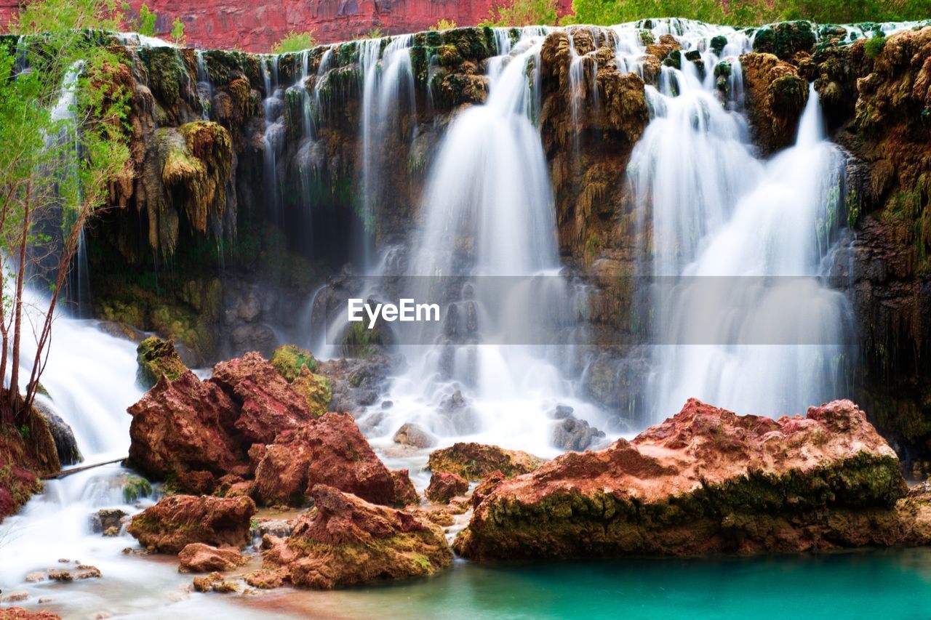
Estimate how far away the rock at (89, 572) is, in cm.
1007.8
